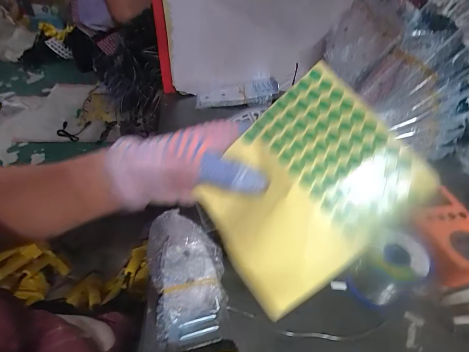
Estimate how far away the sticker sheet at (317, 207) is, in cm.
23.4
